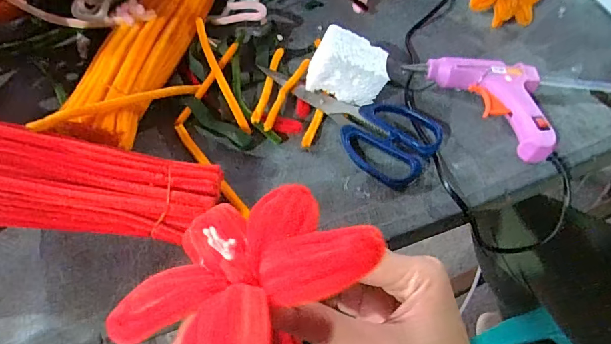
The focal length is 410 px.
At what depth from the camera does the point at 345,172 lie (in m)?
0.34

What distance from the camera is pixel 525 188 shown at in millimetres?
335

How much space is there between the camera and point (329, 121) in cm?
36.7

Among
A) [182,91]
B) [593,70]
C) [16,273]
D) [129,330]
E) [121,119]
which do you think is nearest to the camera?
[129,330]

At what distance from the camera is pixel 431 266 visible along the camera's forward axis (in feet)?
0.70

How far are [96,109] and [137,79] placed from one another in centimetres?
4.9

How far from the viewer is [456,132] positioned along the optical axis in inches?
14.43

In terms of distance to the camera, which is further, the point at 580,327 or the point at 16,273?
the point at 580,327

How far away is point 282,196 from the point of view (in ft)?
0.74

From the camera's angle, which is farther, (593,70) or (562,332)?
(562,332)

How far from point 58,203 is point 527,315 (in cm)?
71.0

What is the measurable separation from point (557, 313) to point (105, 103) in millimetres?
661

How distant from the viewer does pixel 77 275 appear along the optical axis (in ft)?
0.89

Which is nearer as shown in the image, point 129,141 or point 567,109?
point 129,141

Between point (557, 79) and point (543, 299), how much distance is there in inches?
14.81

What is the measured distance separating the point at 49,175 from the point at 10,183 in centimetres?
2.1

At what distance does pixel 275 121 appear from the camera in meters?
0.36

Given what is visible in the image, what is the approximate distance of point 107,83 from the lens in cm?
33.3

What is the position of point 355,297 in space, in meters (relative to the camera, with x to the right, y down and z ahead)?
(0.030, 0.077, 0.252)

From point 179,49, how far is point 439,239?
0.94 metres

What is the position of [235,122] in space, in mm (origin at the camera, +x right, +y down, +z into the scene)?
(-60, -43, 357)

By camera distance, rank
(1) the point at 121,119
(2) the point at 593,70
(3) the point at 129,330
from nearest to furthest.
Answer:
(3) the point at 129,330
(1) the point at 121,119
(2) the point at 593,70

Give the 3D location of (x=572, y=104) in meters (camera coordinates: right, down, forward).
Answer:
(0.250, -0.063, 0.386)
